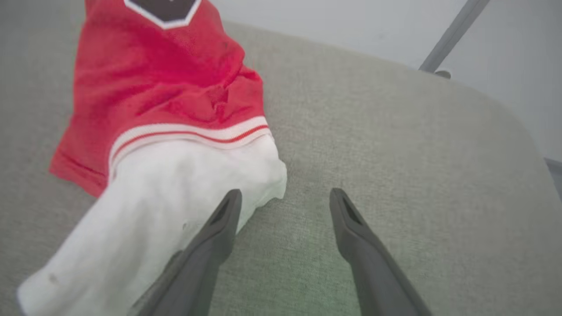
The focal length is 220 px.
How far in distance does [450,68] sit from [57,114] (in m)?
0.64

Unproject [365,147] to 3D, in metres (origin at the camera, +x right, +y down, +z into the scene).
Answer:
(0.080, -0.010, 0.200)

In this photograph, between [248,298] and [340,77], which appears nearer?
[248,298]

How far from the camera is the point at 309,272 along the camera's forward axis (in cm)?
14.6

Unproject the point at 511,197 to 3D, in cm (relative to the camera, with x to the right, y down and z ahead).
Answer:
(22.1, 3.7, 19.5)

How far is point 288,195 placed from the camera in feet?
0.55

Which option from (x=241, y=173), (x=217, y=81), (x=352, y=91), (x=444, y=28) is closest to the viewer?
(x=241, y=173)

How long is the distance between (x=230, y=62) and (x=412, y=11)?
36.4 centimetres

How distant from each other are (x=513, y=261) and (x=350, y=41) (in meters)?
0.39

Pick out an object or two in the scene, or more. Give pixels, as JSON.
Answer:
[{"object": "white sleeve", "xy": [167, 197]}]

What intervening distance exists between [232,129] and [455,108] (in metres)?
0.26

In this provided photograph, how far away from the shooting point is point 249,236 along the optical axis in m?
0.15

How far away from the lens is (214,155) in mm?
116

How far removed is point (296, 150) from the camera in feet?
0.62

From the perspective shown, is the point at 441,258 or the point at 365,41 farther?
the point at 365,41

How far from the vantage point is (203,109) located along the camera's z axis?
133 mm

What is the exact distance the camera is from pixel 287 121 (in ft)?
0.67

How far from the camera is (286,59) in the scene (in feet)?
0.84
